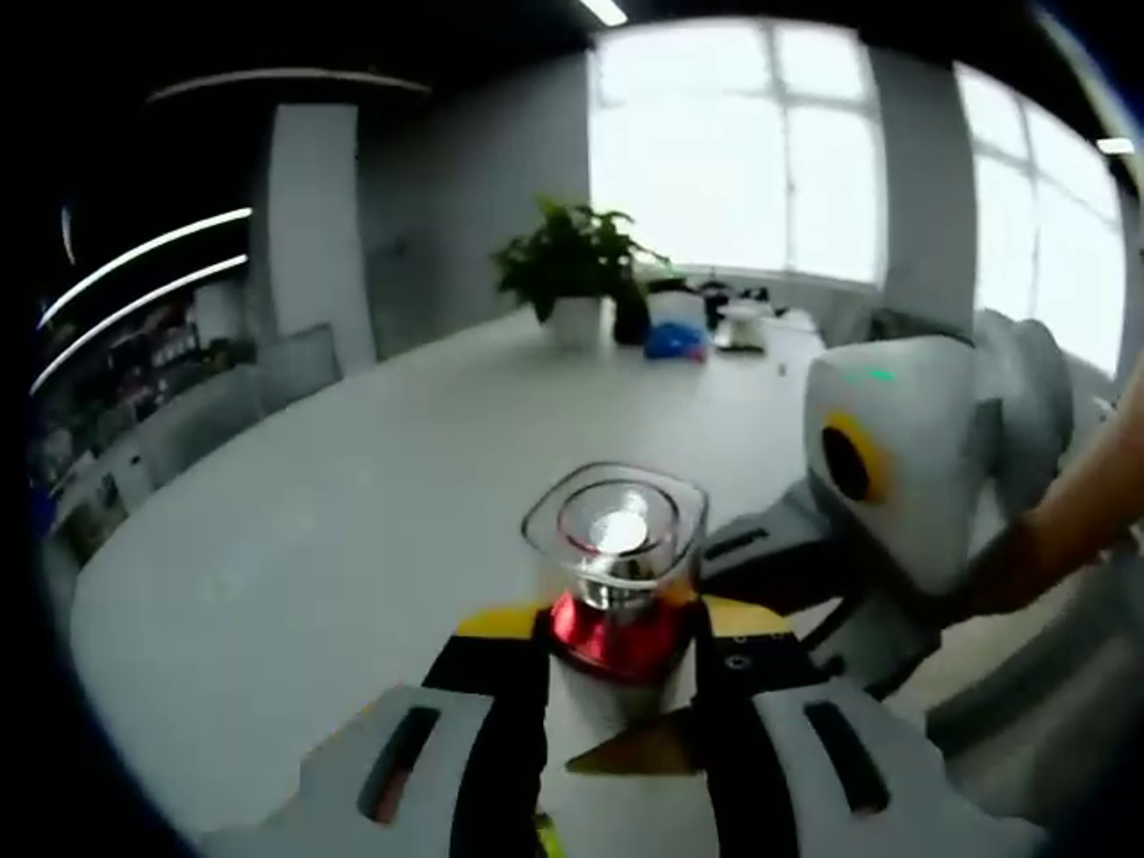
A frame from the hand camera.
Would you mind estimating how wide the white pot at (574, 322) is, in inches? Roughly 4.6 inches.
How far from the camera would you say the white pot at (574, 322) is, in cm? 80.1 centimeters or so.
